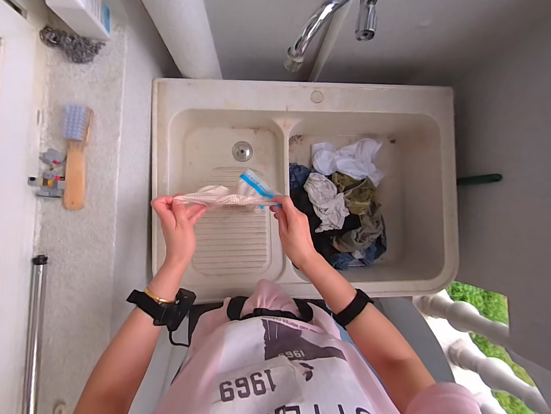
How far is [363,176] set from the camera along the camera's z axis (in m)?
0.816

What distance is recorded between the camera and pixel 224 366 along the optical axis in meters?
0.297

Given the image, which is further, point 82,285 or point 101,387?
point 82,285

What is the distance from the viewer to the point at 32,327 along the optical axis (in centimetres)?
45.6

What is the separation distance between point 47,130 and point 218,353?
21.33 inches

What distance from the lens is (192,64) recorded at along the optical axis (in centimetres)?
58.8

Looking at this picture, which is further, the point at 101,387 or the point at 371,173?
the point at 371,173

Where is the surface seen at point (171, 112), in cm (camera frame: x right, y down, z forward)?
(-27.7, -25.0, 64.8)

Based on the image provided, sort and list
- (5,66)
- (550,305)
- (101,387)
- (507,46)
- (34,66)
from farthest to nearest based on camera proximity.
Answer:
1. (507,46)
2. (550,305)
3. (34,66)
4. (5,66)
5. (101,387)

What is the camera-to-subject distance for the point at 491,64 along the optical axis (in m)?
0.713

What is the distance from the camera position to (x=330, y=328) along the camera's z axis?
504 mm

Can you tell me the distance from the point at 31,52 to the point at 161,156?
0.932 ft

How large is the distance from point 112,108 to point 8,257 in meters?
0.326

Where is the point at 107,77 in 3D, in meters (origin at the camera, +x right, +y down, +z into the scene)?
(-0.350, -0.270, 0.509)

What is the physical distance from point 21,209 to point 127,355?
33.1 cm

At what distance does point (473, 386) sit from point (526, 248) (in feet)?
2.776

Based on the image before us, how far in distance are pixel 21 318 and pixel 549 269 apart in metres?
1.093

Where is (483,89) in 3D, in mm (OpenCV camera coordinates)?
(642, -361, 752)

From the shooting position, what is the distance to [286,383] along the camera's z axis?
0.261 meters

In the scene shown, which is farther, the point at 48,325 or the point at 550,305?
the point at 550,305

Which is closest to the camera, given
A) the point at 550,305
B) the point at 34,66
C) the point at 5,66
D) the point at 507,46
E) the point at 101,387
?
the point at 101,387

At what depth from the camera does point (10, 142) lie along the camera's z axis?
1.364 feet

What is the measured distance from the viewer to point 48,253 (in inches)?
18.84
